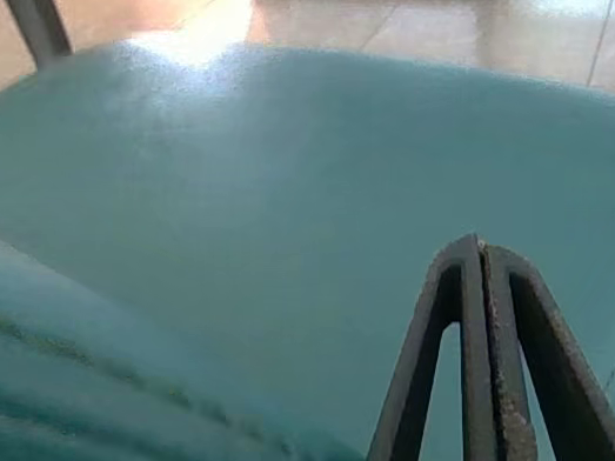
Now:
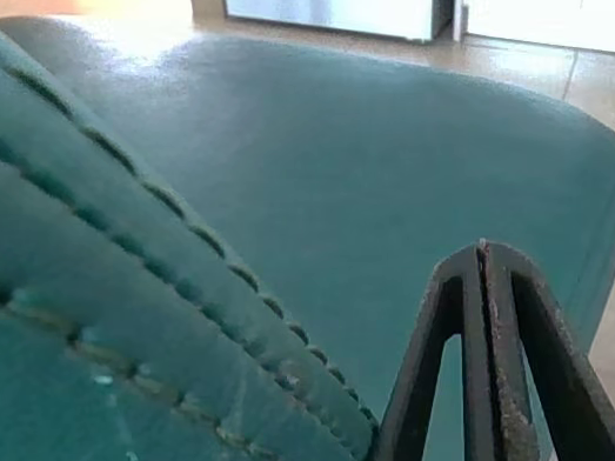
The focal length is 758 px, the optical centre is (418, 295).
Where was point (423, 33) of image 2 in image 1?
out of view
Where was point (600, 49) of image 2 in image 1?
out of view
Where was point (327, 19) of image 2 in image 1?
out of view
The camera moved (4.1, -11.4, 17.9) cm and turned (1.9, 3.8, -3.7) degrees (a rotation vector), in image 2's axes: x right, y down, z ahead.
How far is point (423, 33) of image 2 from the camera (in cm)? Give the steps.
Match in image 1: out of view, so can't triangulate
Depth by eye ≈ 208.5 cm
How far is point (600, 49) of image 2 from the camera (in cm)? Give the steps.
Match in image 1: out of view, so can't triangulate
Depth by eye ≈ 205.8 cm
